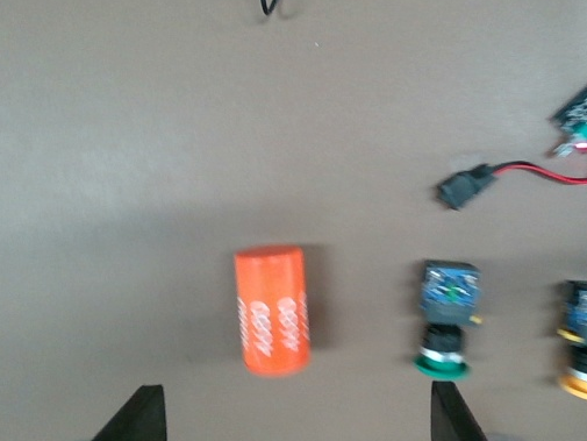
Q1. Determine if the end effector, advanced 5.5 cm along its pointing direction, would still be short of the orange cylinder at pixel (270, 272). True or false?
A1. True.

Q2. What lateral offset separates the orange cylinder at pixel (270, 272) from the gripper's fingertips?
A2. 1.1 in to the left.

